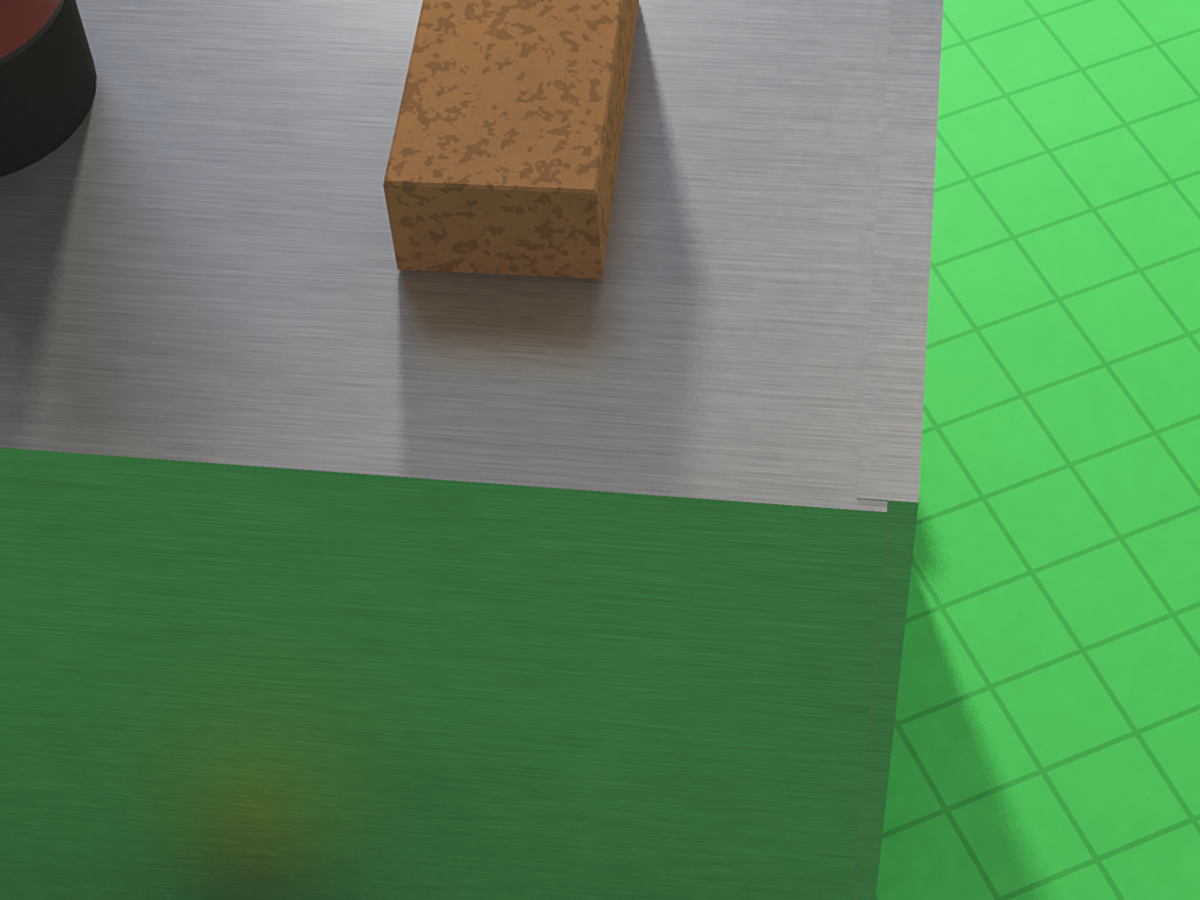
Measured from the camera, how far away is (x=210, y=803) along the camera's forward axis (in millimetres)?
783

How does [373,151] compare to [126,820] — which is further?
[126,820]

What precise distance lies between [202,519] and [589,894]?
0.760 feet

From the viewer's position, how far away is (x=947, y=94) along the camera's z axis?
1.180 metres

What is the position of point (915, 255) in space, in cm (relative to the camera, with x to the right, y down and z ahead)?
(8.9, -5.5, 65.7)

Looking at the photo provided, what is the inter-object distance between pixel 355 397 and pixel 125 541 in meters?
0.083

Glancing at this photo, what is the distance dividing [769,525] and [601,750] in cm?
13.6

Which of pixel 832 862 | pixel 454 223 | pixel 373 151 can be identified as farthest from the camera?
pixel 832 862

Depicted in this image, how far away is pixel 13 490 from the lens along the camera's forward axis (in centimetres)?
64.7

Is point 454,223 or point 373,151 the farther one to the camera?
point 373,151

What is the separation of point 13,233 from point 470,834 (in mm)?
251

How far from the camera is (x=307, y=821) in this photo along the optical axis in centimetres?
78.4

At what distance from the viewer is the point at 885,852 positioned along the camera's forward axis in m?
0.923

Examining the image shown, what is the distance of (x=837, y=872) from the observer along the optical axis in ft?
2.515

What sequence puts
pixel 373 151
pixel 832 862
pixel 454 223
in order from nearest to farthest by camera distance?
pixel 454 223 < pixel 373 151 < pixel 832 862

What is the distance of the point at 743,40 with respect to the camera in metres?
0.715

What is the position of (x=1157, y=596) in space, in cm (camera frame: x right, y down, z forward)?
(23.8, 6.2, 99.0)

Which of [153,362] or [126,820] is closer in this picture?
[153,362]

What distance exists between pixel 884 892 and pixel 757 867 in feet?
0.517

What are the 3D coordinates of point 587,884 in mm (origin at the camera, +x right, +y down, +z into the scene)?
(-4, 149, 796)

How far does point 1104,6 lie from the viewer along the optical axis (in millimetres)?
1214

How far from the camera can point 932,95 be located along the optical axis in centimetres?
69.6

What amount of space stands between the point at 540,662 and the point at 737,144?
0.164 meters
